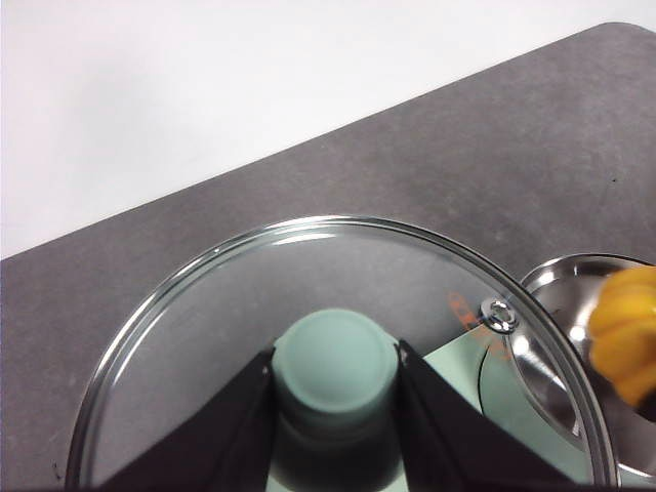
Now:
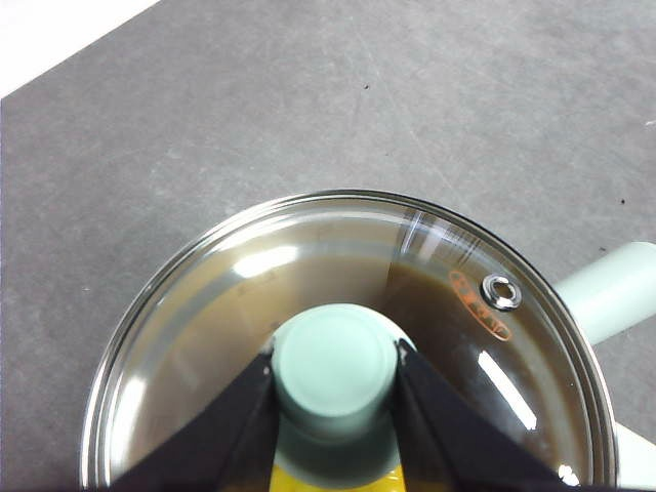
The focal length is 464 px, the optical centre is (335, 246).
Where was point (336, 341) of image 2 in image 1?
moved
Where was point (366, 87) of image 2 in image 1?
[613, 180]
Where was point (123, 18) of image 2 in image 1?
[435, 87]
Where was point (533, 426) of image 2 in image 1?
out of view
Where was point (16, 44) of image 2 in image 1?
[374, 91]
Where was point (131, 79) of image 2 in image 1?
[438, 131]
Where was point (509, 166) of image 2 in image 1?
out of view
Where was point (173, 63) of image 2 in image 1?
[468, 127]
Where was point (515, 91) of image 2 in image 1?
out of view
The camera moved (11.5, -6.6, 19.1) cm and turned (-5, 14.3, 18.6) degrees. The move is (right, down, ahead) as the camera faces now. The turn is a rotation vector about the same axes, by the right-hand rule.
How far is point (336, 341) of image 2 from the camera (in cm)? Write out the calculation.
Same point in image 1: it moved, so can't triangulate
Depth by eye ≈ 10.8 cm
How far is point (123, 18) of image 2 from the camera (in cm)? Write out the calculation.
Same point in image 1: (435, 87)
Lens distortion: small
Corrected for the turn = (435, 87) rotated by (5, -14.3, -18.6) degrees = (257, 37)
Parallax in x = 257 - 123 = 134 px
Pixels from centre = 257 - 335 = -78 px
Depth = (focal length * move right - pixels from centre * move ahead) / parallax = (464 * 11.5 - (-78) * 19.1) / 134 = (5336 - (-1489.8)) / 134 = 6825.8 / 134 = 50.9 cm
